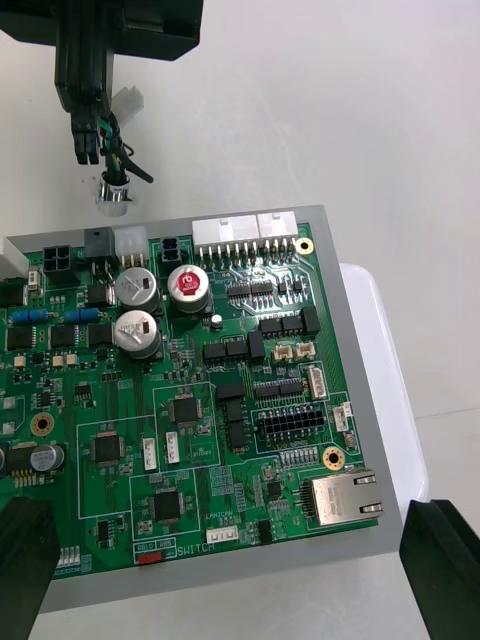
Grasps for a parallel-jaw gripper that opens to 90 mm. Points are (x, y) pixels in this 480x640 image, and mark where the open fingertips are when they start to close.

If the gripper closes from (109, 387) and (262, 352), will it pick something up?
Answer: No

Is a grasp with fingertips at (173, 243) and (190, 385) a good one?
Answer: Yes

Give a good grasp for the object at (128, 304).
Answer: [[94, 343], [235, 290]]

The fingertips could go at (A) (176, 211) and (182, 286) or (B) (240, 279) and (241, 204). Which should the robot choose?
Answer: B

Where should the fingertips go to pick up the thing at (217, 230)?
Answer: [[238, 204], [251, 278]]

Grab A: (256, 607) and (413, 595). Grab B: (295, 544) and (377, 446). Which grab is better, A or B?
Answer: B

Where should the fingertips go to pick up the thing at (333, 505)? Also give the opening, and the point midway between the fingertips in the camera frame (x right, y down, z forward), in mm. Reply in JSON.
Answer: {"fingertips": [[328, 444], [352, 549]], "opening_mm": 39, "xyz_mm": [42, 69, 155]}

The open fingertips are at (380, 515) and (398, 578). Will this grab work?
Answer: No

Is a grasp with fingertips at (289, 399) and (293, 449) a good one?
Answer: Yes

